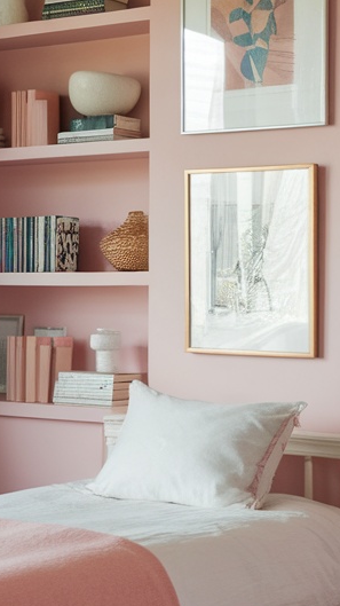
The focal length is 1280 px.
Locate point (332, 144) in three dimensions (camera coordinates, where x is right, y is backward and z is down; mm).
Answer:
(448, -3539, -433)

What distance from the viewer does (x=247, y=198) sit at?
12.1ft

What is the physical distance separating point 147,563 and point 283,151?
148cm

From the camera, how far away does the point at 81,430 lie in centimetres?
408

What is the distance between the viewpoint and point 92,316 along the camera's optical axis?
429cm

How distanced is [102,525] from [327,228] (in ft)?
3.66

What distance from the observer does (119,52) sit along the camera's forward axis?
166 inches

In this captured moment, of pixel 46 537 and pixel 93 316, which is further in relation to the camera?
pixel 93 316

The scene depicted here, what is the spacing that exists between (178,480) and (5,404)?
113 centimetres

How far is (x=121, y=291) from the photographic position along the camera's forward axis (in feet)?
13.8

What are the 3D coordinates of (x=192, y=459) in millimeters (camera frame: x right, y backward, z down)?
(59, -3270, 404)

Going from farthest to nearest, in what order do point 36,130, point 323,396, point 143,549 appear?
point 36,130, point 323,396, point 143,549

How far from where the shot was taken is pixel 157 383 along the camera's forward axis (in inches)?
153

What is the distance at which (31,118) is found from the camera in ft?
13.8

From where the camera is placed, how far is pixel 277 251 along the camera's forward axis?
3.63 meters

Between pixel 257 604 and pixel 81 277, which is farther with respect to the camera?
pixel 81 277

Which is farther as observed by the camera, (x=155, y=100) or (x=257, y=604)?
(x=155, y=100)

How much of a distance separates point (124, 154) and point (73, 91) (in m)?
0.29

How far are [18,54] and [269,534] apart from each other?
7.21 ft

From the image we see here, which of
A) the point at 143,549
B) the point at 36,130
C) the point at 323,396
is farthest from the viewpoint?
the point at 36,130

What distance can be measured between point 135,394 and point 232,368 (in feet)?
1.04

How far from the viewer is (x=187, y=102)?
3.80 meters

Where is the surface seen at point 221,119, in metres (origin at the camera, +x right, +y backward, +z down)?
(0.15, -3.73, -0.53)
